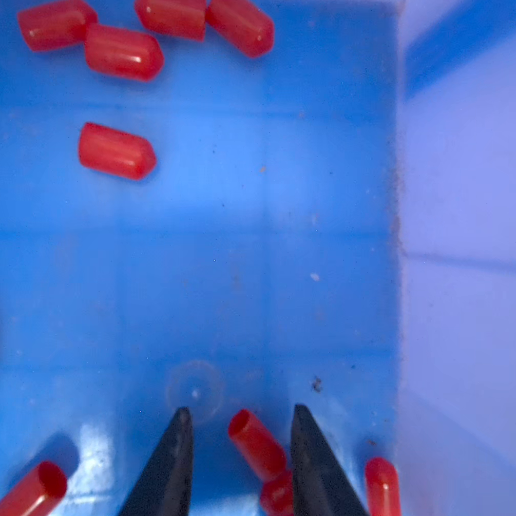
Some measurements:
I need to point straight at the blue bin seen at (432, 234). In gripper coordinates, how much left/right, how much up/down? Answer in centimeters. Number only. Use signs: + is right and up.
[4.9, 4.5]

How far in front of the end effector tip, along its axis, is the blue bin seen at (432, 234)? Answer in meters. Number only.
0.020

